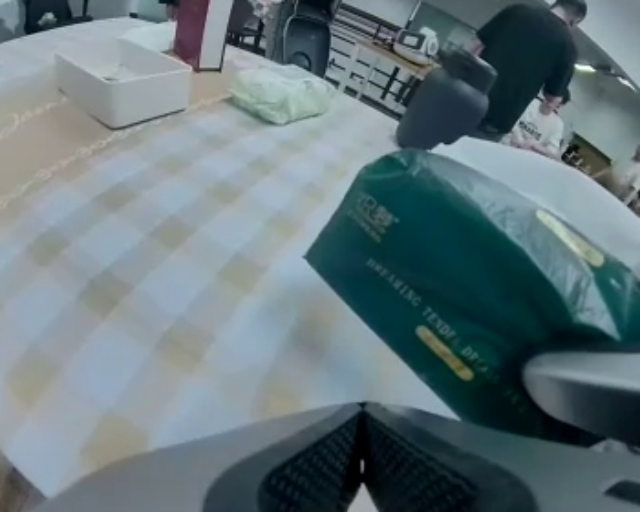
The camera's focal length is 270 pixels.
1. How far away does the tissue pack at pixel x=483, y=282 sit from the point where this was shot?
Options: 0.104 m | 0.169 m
0.104 m
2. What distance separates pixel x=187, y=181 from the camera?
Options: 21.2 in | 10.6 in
10.6 in
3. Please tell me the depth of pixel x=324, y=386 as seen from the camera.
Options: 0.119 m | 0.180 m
0.180 m
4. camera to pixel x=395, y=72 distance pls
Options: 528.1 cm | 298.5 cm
298.5 cm
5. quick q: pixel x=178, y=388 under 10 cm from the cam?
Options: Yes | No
No
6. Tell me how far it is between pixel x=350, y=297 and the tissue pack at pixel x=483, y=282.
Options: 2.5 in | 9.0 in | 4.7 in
2.5 in
